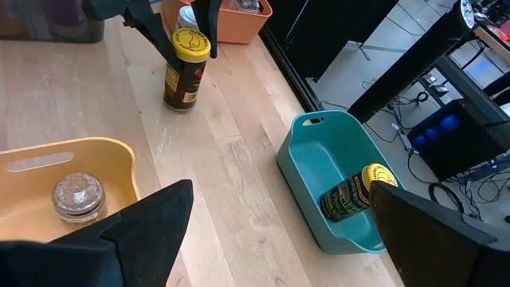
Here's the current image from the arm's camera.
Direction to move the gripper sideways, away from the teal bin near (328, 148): left.
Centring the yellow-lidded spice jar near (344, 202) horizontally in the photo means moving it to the left.
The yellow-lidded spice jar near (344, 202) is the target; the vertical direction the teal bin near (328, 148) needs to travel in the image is down.
